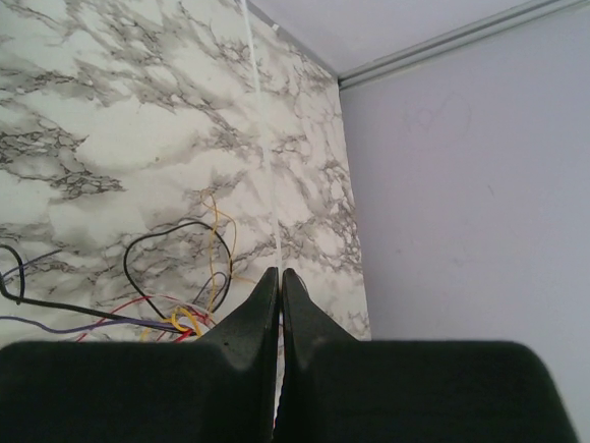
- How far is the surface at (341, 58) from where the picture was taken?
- The distance between the lens and the surface at (341, 58) is 34.9 in.
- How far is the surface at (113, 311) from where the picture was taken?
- The distance between the lens and the surface at (113, 311) is 13.6 in.
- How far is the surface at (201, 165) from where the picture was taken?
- The distance between the lens and the surface at (201, 165) is 18.7 in.
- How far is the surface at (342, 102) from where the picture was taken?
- The distance between the lens and the surface at (342, 102) is 38.1 in.
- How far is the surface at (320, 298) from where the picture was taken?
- The distance between the lens and the surface at (320, 298) is 26.3 in.
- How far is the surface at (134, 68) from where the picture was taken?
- The distance between the lens and the surface at (134, 68) is 16.1 in.
